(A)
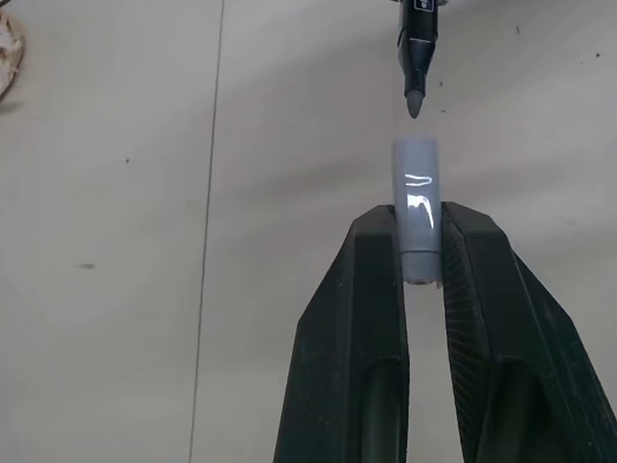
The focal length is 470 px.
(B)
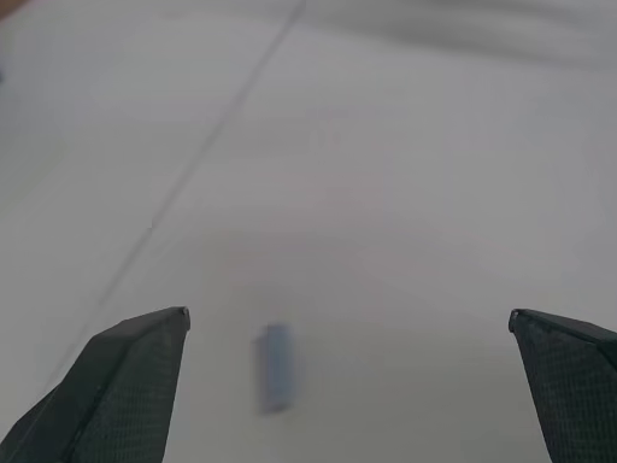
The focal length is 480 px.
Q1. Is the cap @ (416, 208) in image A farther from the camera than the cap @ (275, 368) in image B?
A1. No

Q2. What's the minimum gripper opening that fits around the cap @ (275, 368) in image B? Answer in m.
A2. 0.014

